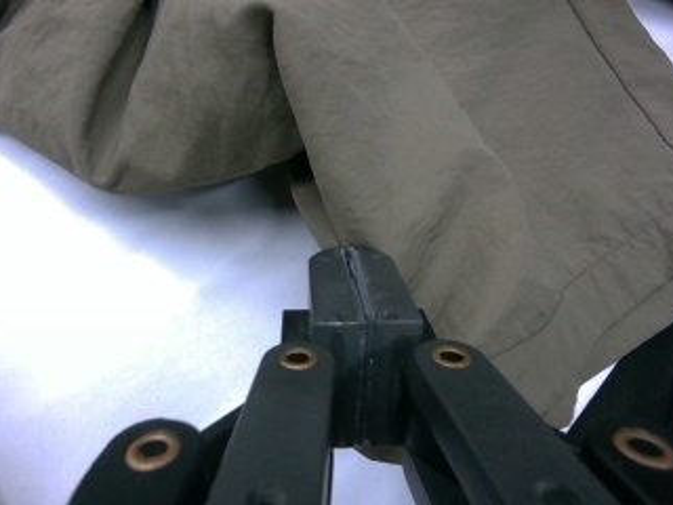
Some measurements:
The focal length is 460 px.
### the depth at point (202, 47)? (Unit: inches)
The depth is 4.0 in.

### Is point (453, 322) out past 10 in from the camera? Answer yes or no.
No

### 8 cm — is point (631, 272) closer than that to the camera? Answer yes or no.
No

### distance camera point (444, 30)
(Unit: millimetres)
Somewhere near 199 mm.

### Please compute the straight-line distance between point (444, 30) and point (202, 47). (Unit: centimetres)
approx 13.3 cm

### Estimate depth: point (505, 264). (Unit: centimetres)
12.5 cm or so.

